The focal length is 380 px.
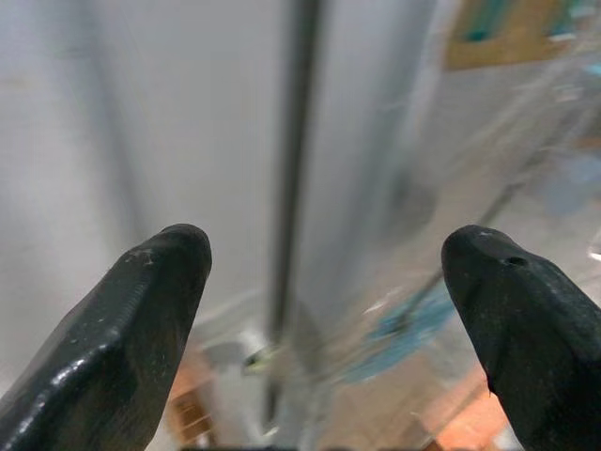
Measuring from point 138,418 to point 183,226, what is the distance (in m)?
0.047

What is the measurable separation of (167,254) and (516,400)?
0.071 m

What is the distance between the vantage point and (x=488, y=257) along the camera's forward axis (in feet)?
0.255

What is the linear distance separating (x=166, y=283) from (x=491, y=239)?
68 millimetres

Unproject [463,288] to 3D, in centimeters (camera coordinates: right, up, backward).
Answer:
(3.7, -1.5, -8.9)

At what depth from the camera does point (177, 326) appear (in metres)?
0.080

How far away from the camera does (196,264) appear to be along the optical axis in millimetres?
92

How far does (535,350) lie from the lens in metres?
0.066

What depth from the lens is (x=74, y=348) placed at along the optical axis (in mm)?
55

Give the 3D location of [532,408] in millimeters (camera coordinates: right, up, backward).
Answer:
(39, -31, -65)

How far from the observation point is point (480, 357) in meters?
0.080

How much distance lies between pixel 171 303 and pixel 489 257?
6.4 centimetres

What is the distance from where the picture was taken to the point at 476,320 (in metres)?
0.083

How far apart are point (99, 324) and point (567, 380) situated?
0.073 meters

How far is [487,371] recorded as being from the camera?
0.250ft

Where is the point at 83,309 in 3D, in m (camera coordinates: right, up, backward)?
(-0.035, -0.014, -0.062)

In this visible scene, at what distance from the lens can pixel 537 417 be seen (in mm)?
63

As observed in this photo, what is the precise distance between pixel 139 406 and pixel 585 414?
79mm
